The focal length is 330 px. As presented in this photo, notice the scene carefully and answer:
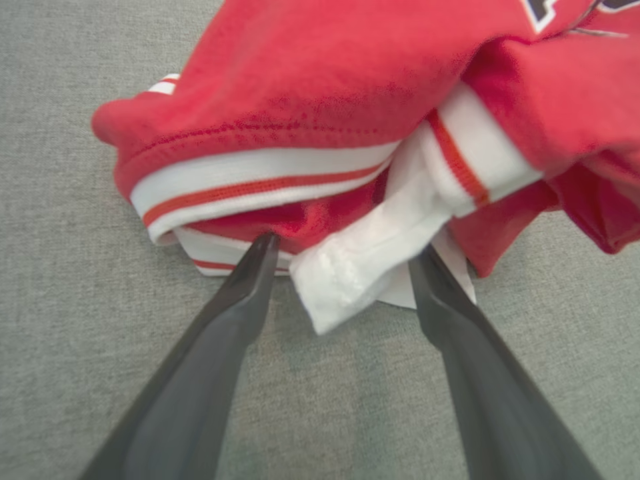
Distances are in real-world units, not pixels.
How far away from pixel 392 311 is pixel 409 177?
2.89 inches

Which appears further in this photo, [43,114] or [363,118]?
[43,114]

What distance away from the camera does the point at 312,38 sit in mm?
62

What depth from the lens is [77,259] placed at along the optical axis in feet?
0.383

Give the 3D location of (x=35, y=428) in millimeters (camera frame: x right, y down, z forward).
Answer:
(-85, 56, 96)

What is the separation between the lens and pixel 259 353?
4.69 inches

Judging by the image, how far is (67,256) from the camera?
116mm

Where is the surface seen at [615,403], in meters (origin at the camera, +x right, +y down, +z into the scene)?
(0.148, 0.082, 0.152)

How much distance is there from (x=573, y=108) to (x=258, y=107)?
61mm

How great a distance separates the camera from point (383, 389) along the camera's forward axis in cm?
12.6

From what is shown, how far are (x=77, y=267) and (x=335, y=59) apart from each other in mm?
114

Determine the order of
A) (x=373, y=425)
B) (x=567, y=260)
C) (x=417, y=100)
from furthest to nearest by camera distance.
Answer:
(x=567, y=260) > (x=373, y=425) > (x=417, y=100)

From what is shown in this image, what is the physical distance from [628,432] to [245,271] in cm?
20.4

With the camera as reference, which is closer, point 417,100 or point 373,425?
point 417,100

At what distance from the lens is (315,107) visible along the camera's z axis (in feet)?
0.206

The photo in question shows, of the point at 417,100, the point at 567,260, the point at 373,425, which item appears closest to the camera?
the point at 417,100

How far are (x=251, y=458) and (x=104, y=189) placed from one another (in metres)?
0.114

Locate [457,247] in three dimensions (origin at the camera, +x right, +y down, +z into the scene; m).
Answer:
(0.066, 0.003, 0.154)

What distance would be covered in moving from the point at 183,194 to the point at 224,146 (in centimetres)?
2.0

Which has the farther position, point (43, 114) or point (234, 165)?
point (43, 114)

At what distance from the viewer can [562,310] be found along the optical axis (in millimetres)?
163

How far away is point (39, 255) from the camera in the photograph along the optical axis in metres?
0.114

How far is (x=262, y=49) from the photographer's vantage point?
66mm
